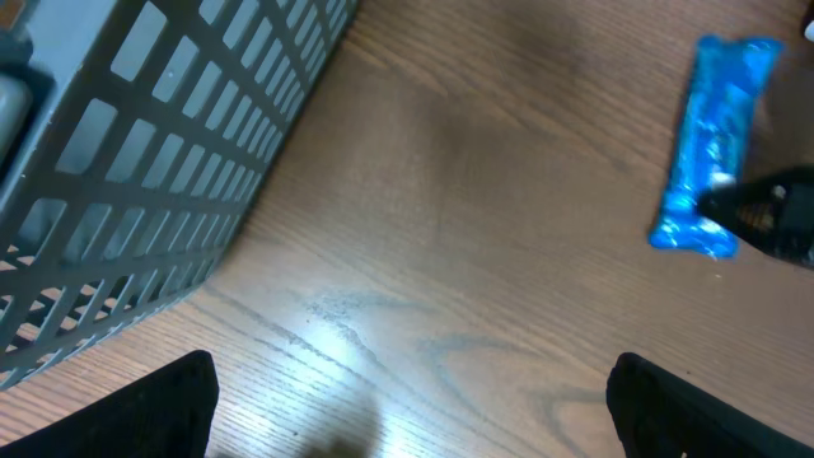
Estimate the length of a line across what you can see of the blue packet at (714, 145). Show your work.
Physical size ≈ 19.7 cm
Edges: (691, 250), (738, 41)
Apparent size = √((738 − 691)² + (250 − 41)²) = 214 px
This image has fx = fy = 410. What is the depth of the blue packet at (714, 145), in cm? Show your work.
Depth = focal length × physical size / apparent size = 410 × 19.7 / 214 = 37.7 cm
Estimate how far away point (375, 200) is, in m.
0.38
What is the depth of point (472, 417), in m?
0.37
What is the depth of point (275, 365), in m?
0.37
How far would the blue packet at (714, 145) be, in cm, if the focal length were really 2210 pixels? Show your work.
Depth = focal length × physical size / apparent size = 2210 × 19.7 / 214 = 203.4 cm
